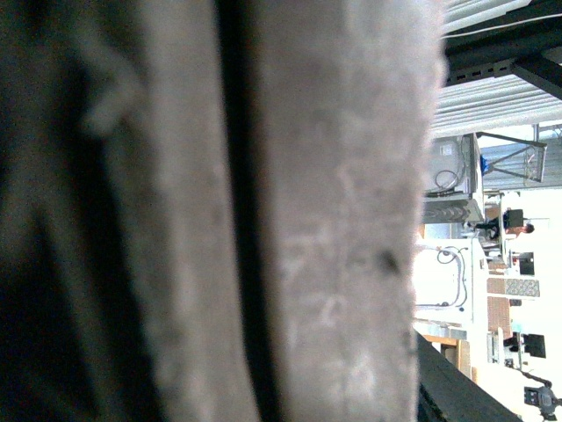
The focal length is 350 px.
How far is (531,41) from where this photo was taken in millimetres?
561

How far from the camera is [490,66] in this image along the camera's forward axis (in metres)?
0.596

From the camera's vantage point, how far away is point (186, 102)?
55 millimetres

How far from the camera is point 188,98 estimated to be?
0.055 meters

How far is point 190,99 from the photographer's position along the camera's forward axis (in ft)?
0.182

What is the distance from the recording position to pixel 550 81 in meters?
0.549
